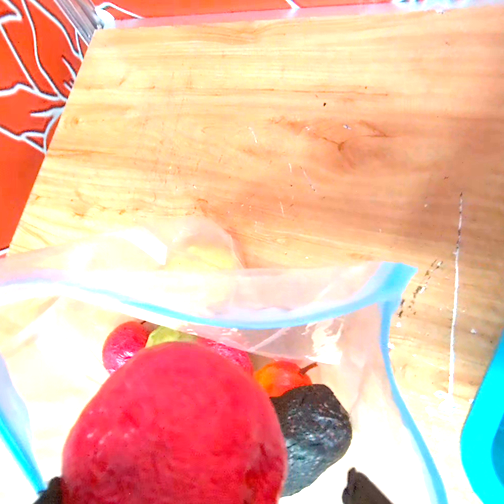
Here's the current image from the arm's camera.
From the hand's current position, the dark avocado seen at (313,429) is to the right.
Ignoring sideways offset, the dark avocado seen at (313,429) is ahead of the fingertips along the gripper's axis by 8 cm.
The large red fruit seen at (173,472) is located 2 cm from the end effector's fingertips.
